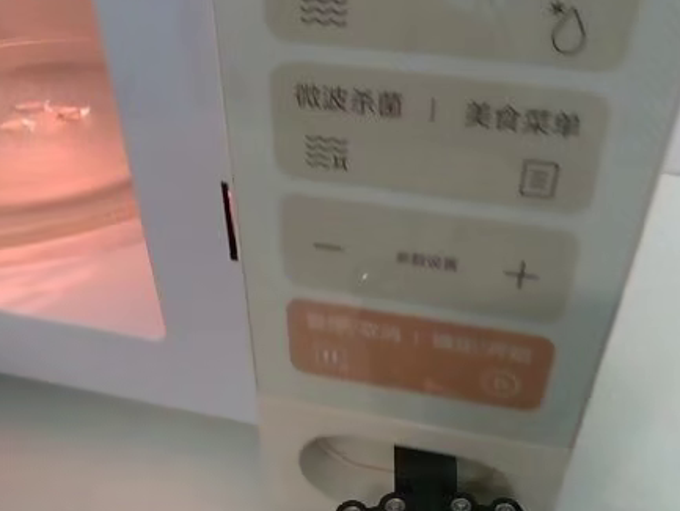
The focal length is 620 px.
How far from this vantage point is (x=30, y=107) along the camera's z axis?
0.353m

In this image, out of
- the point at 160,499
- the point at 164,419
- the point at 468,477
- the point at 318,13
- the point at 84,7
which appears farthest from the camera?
the point at 84,7

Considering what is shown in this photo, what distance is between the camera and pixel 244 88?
4.41 inches

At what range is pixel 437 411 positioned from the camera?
146 mm

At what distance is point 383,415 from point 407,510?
22 millimetres

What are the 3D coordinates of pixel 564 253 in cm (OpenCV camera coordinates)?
(4.2, 0.0, 11.3)

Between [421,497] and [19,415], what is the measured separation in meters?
0.170

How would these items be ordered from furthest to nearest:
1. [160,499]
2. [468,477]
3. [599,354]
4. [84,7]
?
[84,7], [160,499], [468,477], [599,354]

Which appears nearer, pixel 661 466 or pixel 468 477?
pixel 468 477

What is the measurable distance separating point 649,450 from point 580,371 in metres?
0.125

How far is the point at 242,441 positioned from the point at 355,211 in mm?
140

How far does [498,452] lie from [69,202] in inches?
8.33

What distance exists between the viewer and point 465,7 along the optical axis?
93 millimetres

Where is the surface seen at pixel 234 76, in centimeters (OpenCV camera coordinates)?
(-1.9, -3.2, 11.1)

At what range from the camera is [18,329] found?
0.221 meters

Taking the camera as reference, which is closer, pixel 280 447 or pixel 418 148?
pixel 418 148

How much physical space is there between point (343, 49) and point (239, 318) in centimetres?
7.7

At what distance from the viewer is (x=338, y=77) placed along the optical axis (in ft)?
0.347

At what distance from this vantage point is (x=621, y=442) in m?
0.228

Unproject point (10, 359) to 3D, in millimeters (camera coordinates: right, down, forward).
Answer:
(-117, 37, 232)

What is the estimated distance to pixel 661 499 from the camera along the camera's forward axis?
20.8 cm

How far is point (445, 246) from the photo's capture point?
119 millimetres

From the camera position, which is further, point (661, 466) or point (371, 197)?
point (661, 466)
